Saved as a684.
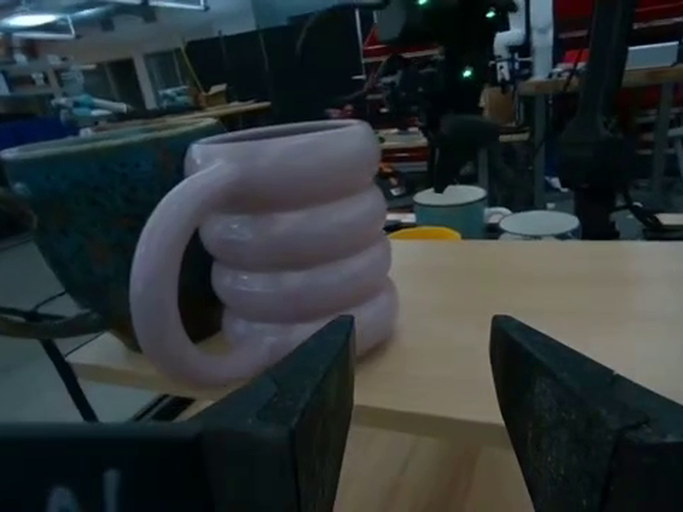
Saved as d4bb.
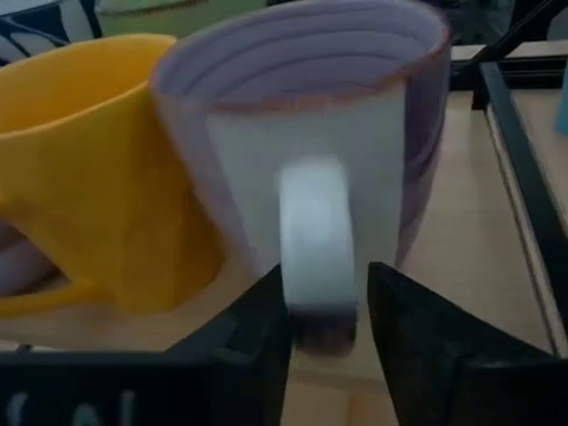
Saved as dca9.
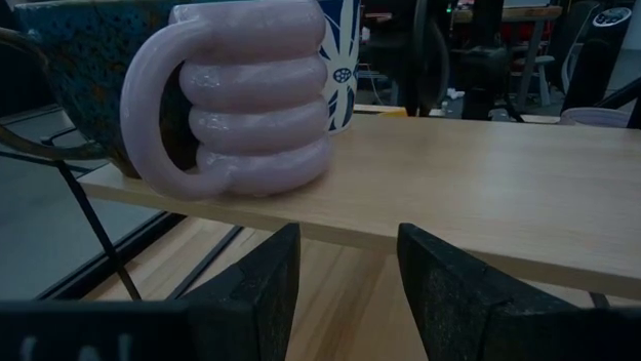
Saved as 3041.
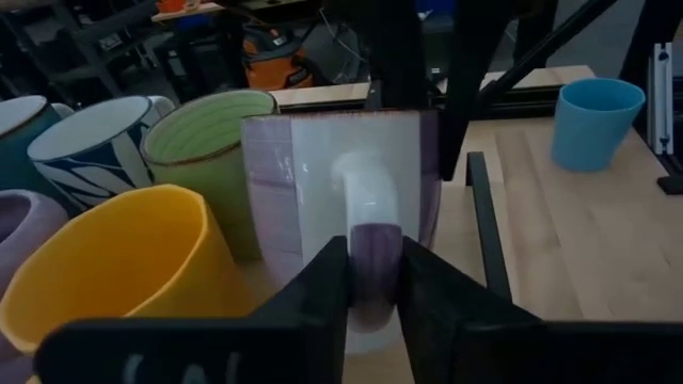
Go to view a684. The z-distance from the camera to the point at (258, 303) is 197 millimetres.
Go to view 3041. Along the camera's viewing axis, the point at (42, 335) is 138 millimetres out.
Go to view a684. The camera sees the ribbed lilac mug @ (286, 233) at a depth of 185 millimetres.
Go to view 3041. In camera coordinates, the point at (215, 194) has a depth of 195 millimetres.
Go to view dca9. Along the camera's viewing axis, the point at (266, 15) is 155 millimetres out.
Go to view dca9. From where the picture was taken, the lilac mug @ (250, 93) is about 168 millimetres away.
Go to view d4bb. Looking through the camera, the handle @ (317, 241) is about 80 millimetres away.
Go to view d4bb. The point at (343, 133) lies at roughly 84 millimetres from the camera.
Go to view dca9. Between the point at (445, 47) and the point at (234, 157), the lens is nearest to the point at (234, 157).
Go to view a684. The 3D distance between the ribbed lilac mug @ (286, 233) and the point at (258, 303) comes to 34 millimetres.
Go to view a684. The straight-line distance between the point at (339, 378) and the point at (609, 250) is 271 millimetres.
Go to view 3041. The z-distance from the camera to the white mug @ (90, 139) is 219 millimetres.
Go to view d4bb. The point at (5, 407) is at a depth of 36 millimetres.
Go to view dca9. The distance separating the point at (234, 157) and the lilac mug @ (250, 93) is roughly 37 millimetres.
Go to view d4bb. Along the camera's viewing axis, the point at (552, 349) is 128 millimetres out.
